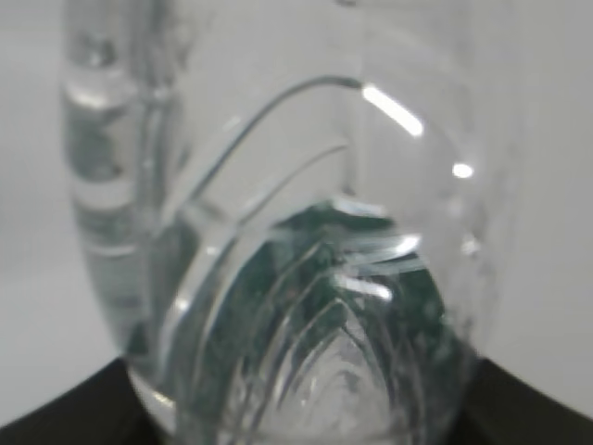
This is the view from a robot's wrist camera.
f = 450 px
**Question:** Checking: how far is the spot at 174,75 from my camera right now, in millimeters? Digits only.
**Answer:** 331

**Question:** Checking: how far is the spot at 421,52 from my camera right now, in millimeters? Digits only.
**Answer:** 357

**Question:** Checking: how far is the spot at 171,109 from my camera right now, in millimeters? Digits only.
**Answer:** 328

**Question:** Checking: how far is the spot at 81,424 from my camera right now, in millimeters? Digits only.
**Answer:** 63

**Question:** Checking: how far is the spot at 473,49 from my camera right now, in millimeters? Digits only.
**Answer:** 354

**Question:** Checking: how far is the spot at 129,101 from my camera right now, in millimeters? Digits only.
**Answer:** 320

